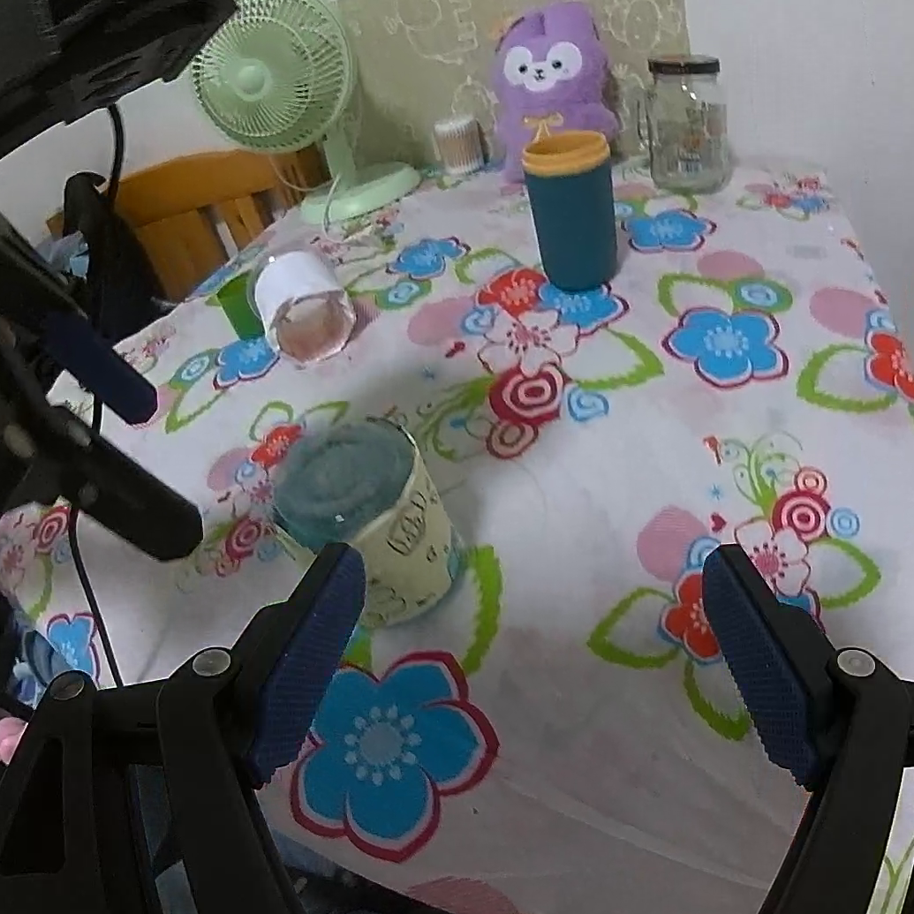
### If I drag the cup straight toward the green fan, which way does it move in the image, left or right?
left

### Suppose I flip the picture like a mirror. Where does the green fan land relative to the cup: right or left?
right

